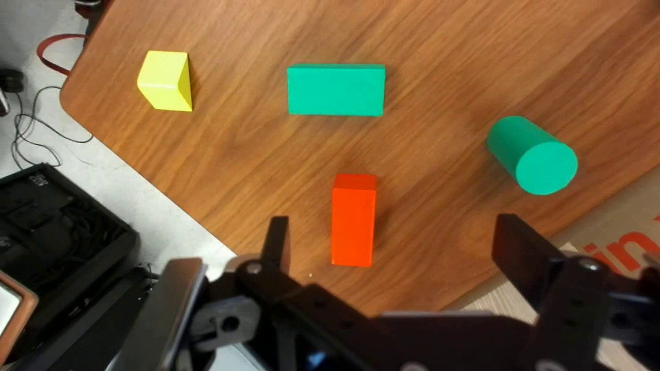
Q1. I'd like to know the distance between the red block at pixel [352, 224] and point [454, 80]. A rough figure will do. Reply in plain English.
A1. Best guess: 12 cm.

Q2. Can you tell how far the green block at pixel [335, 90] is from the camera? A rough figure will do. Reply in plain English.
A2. It's 24 cm away.

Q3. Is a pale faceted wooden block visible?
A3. No.

